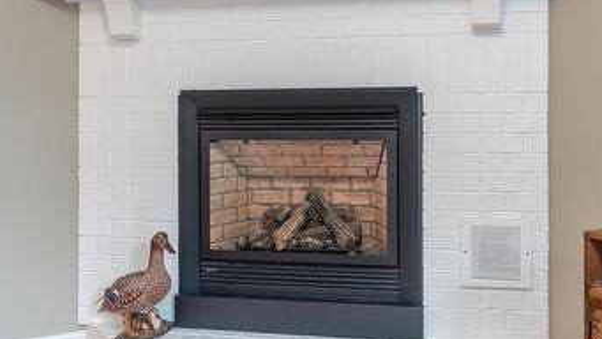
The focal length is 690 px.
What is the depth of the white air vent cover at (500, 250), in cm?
245.3
